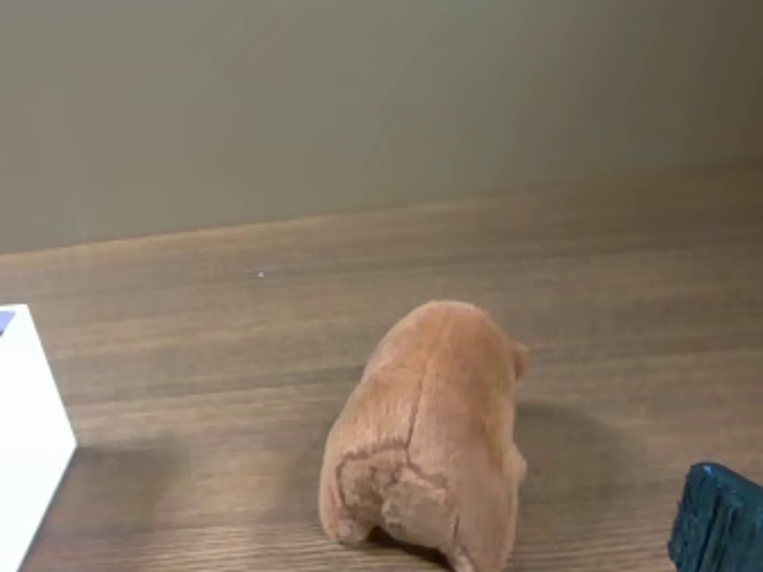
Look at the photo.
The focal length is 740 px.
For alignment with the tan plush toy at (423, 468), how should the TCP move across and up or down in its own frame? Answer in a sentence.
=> To line the gripper up with the tan plush toy at (423, 468) in its own frame, it should move 1.3 inches to the right and 5.0 inches down.
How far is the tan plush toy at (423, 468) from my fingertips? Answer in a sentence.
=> The tan plush toy at (423, 468) is located 7.6 inches from the end effector's fingertips.
